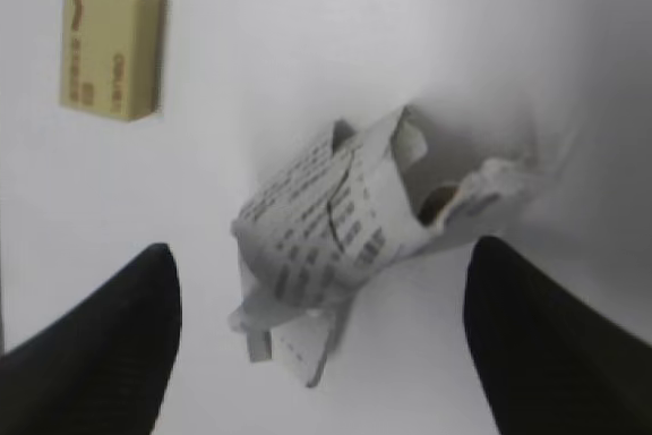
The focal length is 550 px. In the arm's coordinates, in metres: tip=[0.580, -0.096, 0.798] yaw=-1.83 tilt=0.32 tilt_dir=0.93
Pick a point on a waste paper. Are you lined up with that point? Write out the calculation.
Waste paper: at (355, 220)
Spot straight below the gripper: (323, 282)
Offset right in the picture ~ 0.010 m
Offset up in the picture ~ 0.020 m
Picture right, in the arm's axes = (cos(yaw), sin(yaw)) = (cos(-1.83), sin(-1.83)) = (-0.256, -0.967)
Picture up, in the arm's axes = (-sin(yaw), cos(yaw)) = (0.967, -0.256)
Move = offset right * picture right + offset up * picture up = 0.010 * (-0.256, -0.967) + 0.020 * (0.967, -0.256) = (0.017, -0.015) m
New position = tip + move = (0.580, -0.096) + (0.017, -0.015) = (0.597, -0.111) m
Length of the move = sqrt(0.017**2 + (-0.015)**2) = 0.023 m
Lined up (within 0.02 m)? 0.023 >= 0.02, so no
